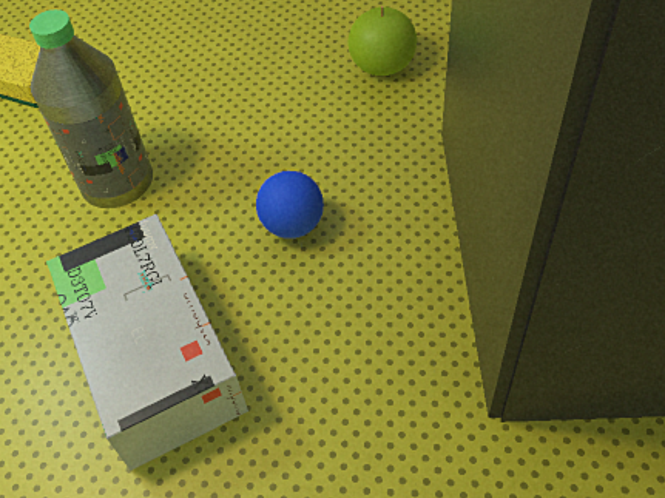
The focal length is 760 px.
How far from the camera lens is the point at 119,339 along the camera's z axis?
53.0 cm

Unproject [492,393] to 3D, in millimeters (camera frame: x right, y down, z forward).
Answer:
(107, 96, 519)

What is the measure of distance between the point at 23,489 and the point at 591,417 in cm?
39.8

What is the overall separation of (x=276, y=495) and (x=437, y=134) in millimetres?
356

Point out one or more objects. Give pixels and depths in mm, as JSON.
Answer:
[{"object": "sponge", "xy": [2, 68], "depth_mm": 753}, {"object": "bottle", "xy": [88, 114], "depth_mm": 586}, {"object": "ball", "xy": [289, 204], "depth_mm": 603}]

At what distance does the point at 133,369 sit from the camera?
20.31 inches

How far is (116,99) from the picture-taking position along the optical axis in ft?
1.970

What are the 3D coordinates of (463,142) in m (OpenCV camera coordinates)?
(0.099, -0.080, 0.572)

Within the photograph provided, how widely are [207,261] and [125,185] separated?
10.5cm

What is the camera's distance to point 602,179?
33.2 centimetres

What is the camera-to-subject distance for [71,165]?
63.8 cm

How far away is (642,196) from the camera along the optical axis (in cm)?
34.3

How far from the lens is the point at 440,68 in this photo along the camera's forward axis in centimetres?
75.9

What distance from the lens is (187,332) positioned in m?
0.530
